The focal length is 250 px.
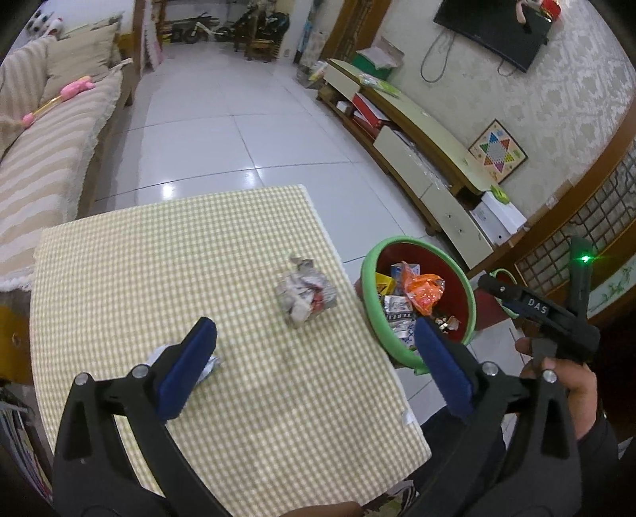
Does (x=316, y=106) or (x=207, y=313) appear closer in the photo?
(x=207, y=313)

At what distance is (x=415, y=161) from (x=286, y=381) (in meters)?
1.244

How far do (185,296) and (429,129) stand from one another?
1377 mm

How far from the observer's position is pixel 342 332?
1.114ft

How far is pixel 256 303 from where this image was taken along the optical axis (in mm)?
323

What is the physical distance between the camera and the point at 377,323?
325 millimetres

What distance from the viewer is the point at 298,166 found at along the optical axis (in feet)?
3.969

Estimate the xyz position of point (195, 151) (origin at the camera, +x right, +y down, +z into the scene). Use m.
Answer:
(-0.620, -0.503, 1.067)

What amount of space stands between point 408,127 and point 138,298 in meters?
1.372

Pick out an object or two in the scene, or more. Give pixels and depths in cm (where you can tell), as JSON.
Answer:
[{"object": "small white crumpled scrap", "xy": [213, 364]}, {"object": "striped sofa", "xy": [44, 159]}, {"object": "checked tablecloth", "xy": [159, 278], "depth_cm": 29.0}, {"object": "crumpled newspaper ball", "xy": [306, 292], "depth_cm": 29.8}]

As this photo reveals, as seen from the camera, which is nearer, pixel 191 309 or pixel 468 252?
pixel 191 309

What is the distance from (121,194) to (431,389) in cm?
154.0

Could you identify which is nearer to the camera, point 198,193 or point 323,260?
point 323,260

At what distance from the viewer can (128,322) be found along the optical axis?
0.792ft

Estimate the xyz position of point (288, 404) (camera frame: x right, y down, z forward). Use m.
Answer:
(-0.035, 0.194, 0.260)

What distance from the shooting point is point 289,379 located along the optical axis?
280 mm

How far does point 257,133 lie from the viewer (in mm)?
1288

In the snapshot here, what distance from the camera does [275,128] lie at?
1.361 metres
